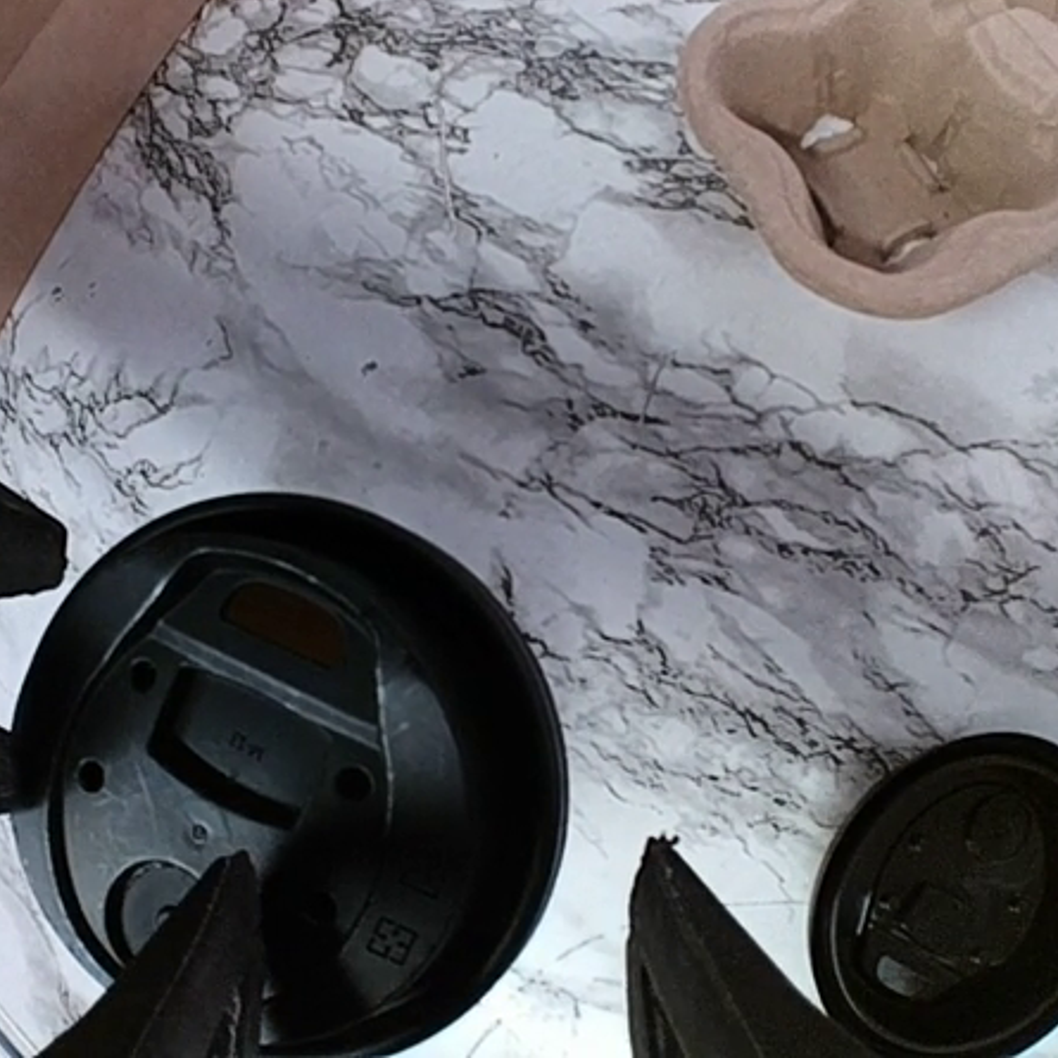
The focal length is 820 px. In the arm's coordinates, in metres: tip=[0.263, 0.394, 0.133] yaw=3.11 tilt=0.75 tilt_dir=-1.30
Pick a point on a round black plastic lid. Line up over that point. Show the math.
Round black plastic lid: pixel (968, 904)
Going straight down, the gripper lands at: (443, 896)
Offset right in the picture ≈ 0.110 m
Offset up in the picture ≈ -0.041 m
Picture right, in the arm's axes = (cos(yaw), sin(yaw)) = (cos(3.11), sin(3.11)) = (-1.000, 0.032)
Picture up, in the arm's axes = (-sin(yaw), cos(yaw)) = (-0.032, -1.000)
Move = offset right · picture right + offset up · picture up = 0.110 · (-1.000, 0.032) + (-0.041) · (-0.032, -1.000) = (-0.109, 0.045) m
Target = tip + move = (0.263, 0.394) + (-0.109, 0.045) = (0.154, 0.439) m
Distance to move = √((-0.109)² + 0.045²) = 0.118 m
Lined up already (within 0.02 m)? 0.118 ≥ 0.02, so no
